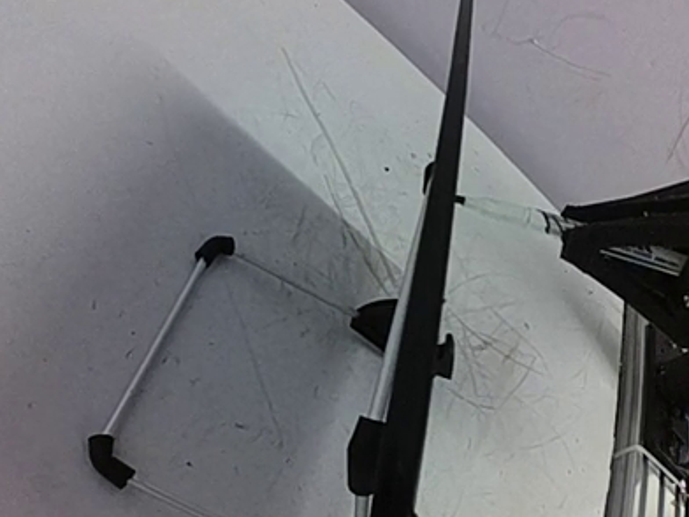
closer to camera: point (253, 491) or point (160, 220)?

point (253, 491)

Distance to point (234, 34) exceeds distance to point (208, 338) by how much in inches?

6.7

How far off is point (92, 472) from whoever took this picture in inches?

9.2

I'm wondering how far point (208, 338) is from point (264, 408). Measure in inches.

1.8

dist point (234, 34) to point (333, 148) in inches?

5.2

